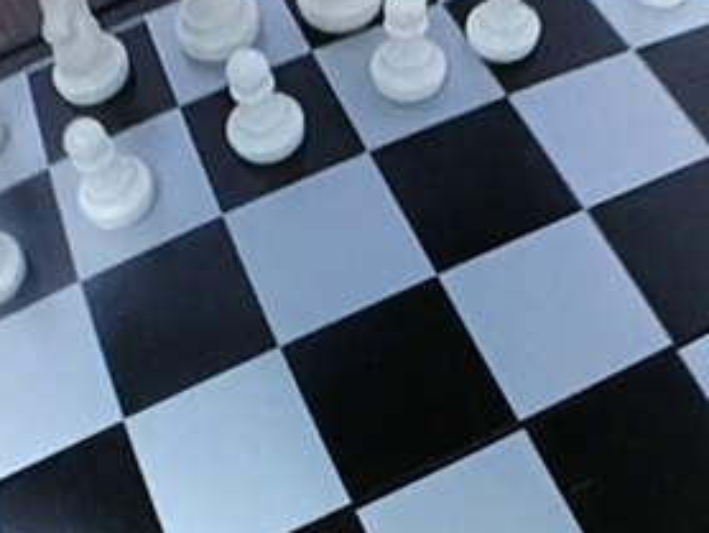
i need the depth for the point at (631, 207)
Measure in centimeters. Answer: That's 16.1 cm.
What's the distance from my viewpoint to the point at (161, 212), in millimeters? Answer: Close to 173 mm.
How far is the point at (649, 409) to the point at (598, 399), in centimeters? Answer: 0.9 cm or so.
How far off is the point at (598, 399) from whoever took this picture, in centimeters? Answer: Its depth is about 14.4 cm.
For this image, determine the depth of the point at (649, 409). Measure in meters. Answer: Roughly 0.141 m.
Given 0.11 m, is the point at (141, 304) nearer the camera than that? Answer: No
